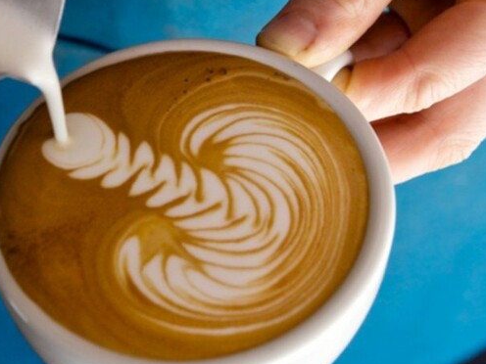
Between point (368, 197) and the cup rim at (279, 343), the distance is 2.2 in.
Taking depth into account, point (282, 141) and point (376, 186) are 1.3 in apart.
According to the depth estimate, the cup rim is 13.9 in from the camera.
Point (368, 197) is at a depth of 15.2 in.
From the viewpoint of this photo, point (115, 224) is 15.2 in away.
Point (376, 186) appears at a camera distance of 15.2 in.
